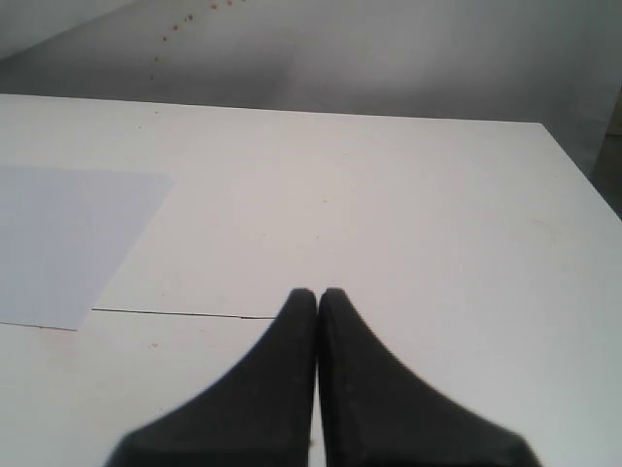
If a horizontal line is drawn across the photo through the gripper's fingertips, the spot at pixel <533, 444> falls below it.
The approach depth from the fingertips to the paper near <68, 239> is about 28 centimetres.
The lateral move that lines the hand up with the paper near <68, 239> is 21 centimetres to the left.
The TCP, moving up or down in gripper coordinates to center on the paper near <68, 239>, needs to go 9 centimetres down.
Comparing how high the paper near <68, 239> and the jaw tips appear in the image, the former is higher.
